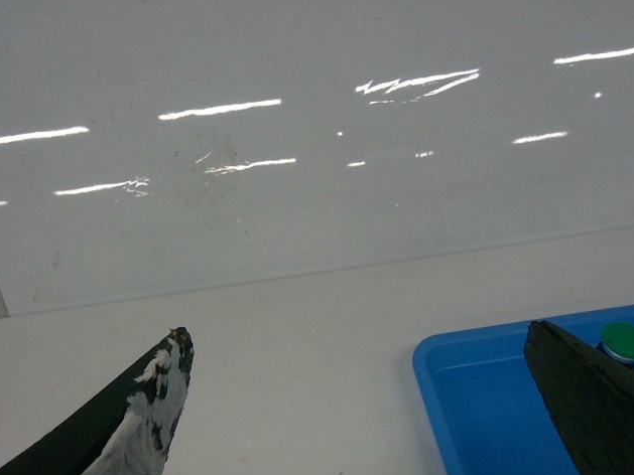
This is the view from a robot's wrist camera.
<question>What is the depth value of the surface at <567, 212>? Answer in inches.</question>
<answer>22.7 inches.</answer>
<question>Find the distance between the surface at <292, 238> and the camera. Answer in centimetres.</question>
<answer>57.6 centimetres.</answer>
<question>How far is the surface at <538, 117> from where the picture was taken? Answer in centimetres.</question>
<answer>54.7 centimetres.</answer>
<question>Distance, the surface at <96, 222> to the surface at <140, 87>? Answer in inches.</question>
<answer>7.6 inches.</answer>
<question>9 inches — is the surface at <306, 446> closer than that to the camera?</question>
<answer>No.</answer>
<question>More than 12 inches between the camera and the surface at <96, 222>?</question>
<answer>Yes.</answer>
